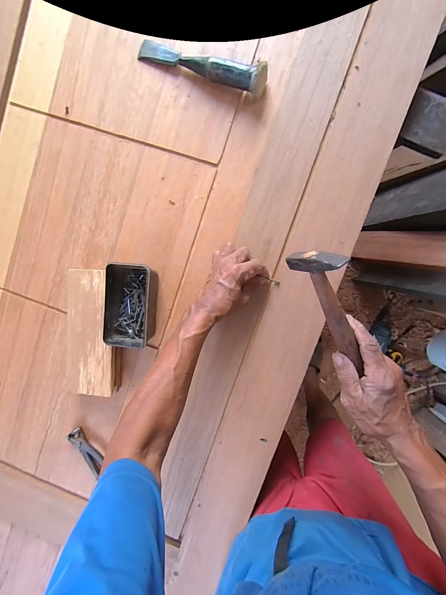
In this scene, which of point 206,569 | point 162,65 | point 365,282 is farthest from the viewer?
point 365,282

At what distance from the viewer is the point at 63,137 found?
1.594 feet

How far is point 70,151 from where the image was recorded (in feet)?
1.605

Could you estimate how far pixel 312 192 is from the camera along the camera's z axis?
1.431 feet

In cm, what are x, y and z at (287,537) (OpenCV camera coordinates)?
(10.4, 38.6, 41.6)

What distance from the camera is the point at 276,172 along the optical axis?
1.476ft

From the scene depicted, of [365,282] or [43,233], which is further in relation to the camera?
[365,282]

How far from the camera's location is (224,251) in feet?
1.455

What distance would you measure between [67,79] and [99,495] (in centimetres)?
67.1

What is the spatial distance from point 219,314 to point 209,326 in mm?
23

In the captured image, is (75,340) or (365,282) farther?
(365,282)

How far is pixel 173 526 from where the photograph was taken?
51.1 cm

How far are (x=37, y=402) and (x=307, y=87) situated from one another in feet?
2.565

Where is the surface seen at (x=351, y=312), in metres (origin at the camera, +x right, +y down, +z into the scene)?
(0.520, 0.062, 1.047)

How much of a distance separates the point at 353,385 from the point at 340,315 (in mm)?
94

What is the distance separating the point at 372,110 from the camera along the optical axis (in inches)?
16.45

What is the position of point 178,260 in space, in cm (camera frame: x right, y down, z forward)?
(-8.4, -6.8, 48.3)

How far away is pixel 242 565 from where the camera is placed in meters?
0.430

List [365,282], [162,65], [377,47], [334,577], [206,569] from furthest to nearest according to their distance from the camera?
1. [365,282]
2. [206,569]
3. [162,65]
4. [377,47]
5. [334,577]

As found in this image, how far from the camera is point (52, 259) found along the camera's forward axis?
0.512 meters

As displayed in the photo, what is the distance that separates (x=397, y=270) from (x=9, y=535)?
1.247 m

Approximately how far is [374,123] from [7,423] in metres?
0.893
